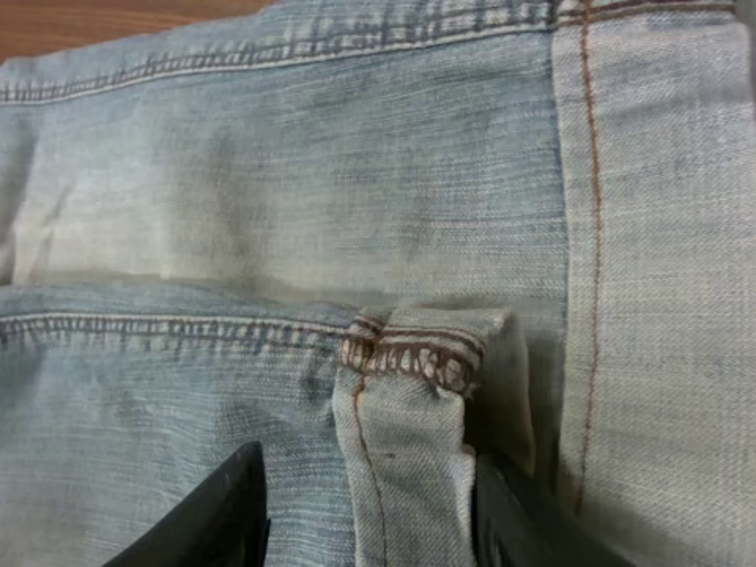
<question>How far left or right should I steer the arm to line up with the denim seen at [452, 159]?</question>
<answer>right: 0.7 inches</answer>
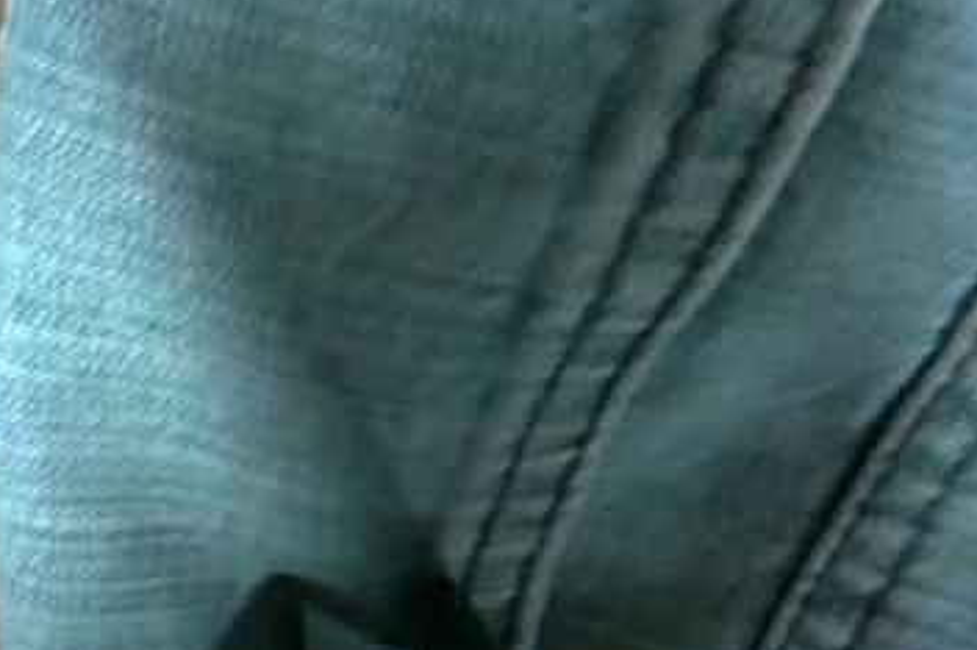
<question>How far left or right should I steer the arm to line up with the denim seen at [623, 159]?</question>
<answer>right: 1.2 inches</answer>
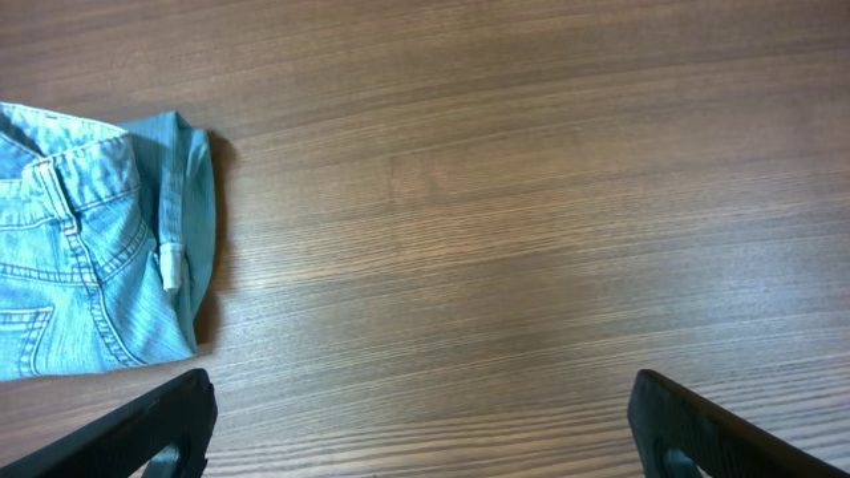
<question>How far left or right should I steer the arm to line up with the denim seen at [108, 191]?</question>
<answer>left: 8.5 inches</answer>
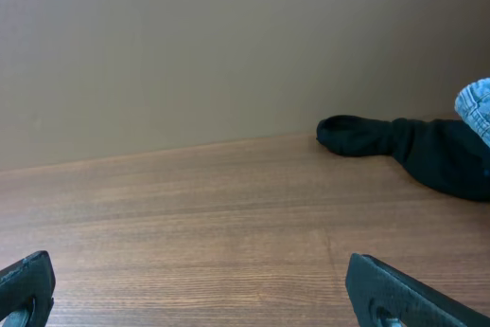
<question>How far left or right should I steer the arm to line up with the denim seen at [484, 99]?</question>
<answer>right: 11.7 inches</answer>
